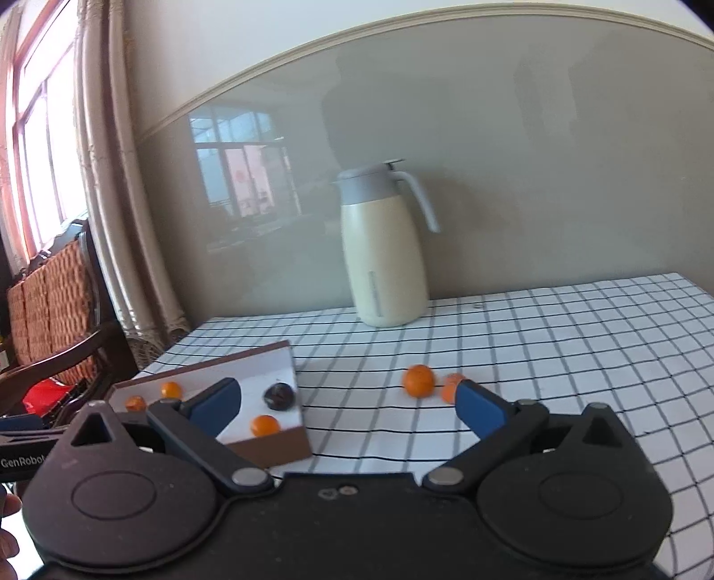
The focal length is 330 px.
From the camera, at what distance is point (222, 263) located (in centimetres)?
76.4

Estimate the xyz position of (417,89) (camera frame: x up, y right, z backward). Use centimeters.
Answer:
(38.6, 12.3, -50.4)

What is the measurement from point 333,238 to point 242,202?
0.745 feet

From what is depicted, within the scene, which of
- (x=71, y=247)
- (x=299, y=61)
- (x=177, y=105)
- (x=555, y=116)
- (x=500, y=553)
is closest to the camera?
(x=500, y=553)

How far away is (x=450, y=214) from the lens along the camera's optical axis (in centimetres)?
57.4

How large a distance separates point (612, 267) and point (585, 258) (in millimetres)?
69

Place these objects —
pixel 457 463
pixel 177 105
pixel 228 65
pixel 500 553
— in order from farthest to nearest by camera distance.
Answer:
pixel 177 105, pixel 228 65, pixel 457 463, pixel 500 553

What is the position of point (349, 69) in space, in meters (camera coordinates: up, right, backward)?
(0.445, 0.001, -0.521)

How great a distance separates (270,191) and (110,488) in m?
0.69

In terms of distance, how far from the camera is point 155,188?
751mm

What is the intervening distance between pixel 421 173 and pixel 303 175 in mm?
232

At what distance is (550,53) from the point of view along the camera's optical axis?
1.290 feet

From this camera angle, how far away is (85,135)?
58.5 cm

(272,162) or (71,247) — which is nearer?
(272,162)

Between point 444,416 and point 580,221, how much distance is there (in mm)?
457

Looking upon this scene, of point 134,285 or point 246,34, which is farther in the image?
point 134,285

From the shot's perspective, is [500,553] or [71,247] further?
[71,247]

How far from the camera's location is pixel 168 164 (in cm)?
71.4

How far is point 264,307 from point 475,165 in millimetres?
550

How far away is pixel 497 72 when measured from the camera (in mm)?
445

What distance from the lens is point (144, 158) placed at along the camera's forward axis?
729 millimetres

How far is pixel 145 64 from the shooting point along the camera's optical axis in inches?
24.64

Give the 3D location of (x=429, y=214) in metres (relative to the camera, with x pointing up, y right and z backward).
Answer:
(0.138, 0.125, -0.495)
